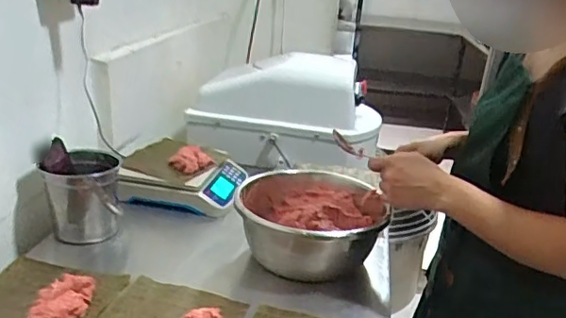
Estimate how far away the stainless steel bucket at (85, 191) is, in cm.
97.4
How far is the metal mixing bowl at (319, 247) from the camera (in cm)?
97.1
